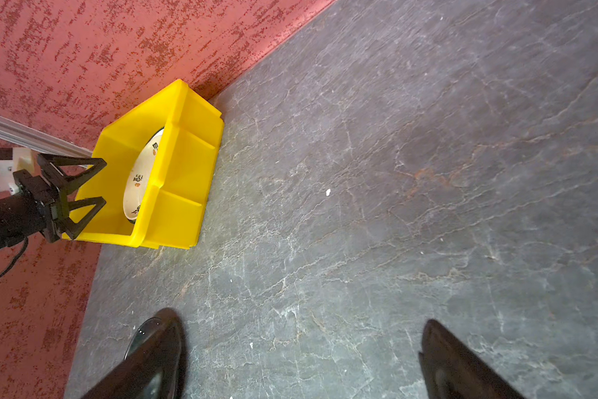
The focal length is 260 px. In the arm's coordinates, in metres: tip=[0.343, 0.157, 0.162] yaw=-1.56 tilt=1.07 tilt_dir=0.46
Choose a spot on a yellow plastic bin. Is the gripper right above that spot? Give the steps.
Yellow plastic bin: at (181, 176)
Where the gripper would land: (410, 328)
Offset right in the image ≈ -0.274 m
Offset up in the image ≈ 0.190 m
Image right, in the arm's axes = (cos(yaw), sin(yaw)) = (cos(-1.56), sin(-1.56)) = (0.011, -1.000)
Image up, in the arm's axes = (-sin(yaw), cos(yaw)) = (1.000, 0.011)
Move = offset right × image right + offset up × image up = -0.274 × (0.011, -1.000) + 0.190 × (1.000, 0.011) = (0.187, 0.276) m
Goal = tip + move = (0.343, 0.157) + (0.187, 0.276) = (0.530, 0.433) m
Distance to move = √(0.187² + 0.276²) = 0.333 m
Lined up (within 0.02 m)? 0.333 ≥ 0.02, so no
